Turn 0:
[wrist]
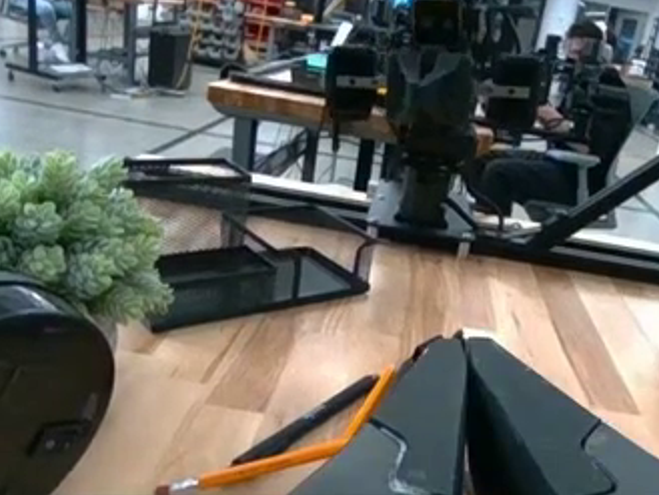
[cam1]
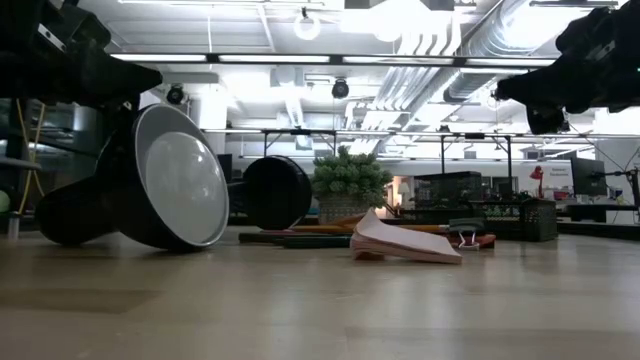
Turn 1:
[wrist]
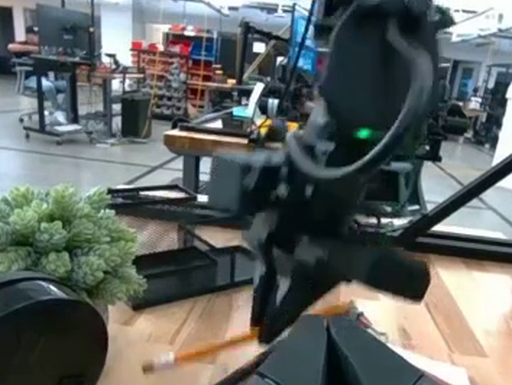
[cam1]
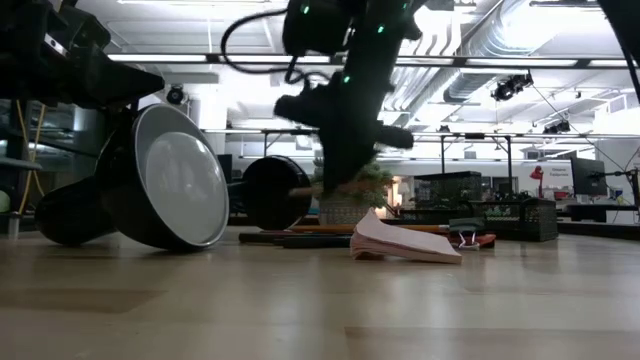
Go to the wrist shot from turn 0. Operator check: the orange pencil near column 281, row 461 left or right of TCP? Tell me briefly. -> My answer: left.
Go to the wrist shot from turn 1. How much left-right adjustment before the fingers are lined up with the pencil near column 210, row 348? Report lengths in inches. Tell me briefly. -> 3.3 inches to the left, approximately.
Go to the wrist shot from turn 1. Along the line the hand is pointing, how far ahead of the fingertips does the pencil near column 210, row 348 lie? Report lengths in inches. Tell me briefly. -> 10.6 inches in the pointing direction.
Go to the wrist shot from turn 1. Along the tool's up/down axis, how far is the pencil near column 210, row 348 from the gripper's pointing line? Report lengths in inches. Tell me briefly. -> About 6.5 inches down.
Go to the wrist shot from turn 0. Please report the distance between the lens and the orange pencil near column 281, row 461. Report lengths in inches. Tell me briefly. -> Somewhere near 13.6 inches.
